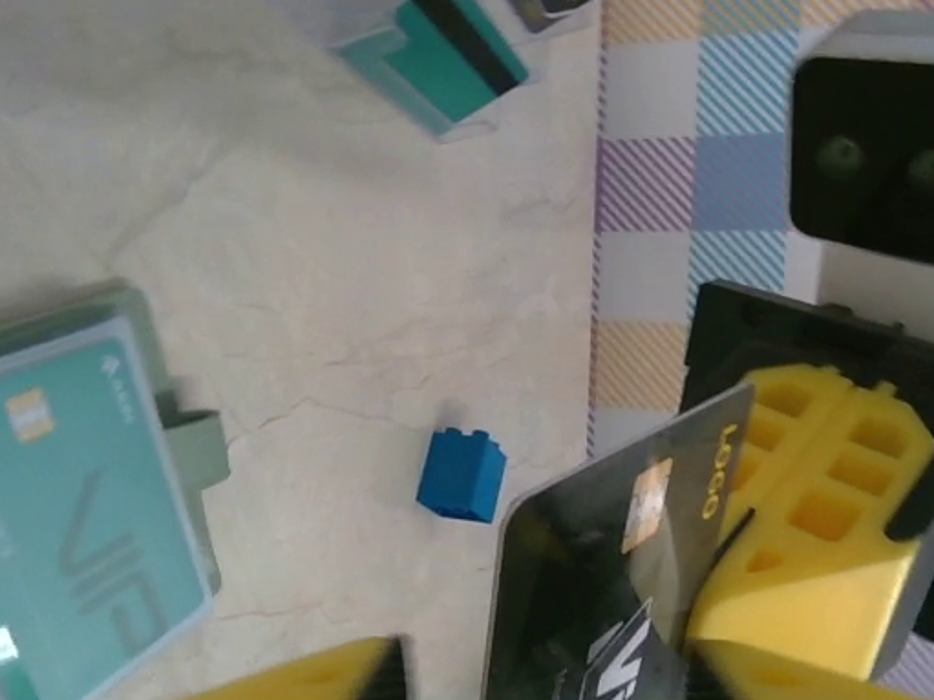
Question: Suppose this picture is shown in an ordinary, unmirrored preview. Does the dark card at x=596, y=666 appear on the left or right side of the striped teal card at x=450, y=46?
Answer: Right

Question: If the dark card at x=596, y=666 slid into the striped teal card at x=450, y=46, which way would the striped teal card at x=450, y=46 get knocked from the camera's view, right or left?
Answer: Left

Question: Raising the minimum range of a depth filter until one of the dark card at x=596, y=666 or the striped teal card at x=450, y=46 is dropped, which goes first?
Answer: The dark card

Question: Would you be wrong to say the card holder at x=191, y=485 is in neither the centre nor the left of the picture?
Answer: Yes

